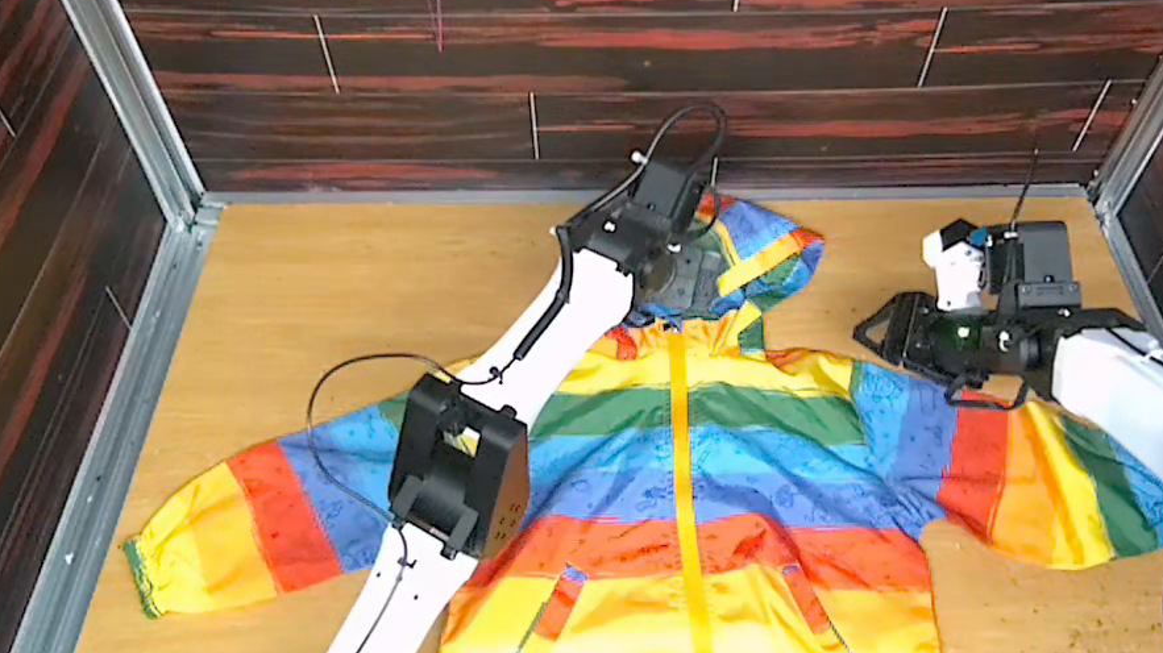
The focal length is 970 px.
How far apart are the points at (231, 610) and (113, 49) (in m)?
0.609
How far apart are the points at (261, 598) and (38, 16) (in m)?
0.614
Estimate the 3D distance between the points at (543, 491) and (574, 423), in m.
0.084
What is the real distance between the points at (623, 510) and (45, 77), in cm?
72.6
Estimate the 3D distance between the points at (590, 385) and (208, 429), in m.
0.410
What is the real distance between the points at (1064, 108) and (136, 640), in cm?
115.2
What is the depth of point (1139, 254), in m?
1.218
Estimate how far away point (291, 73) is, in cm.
109.2
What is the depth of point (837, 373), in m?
1.043
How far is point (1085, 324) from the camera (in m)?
0.689
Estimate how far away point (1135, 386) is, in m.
0.606
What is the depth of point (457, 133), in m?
1.177
